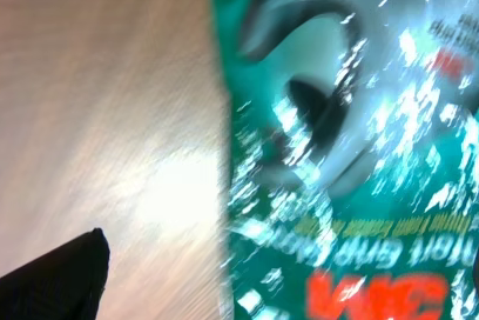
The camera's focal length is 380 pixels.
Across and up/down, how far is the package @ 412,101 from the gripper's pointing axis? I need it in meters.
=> Go 0.041 m right and 0.020 m up.
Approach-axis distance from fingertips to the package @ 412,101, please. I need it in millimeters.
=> 49 mm in the pointing direction.
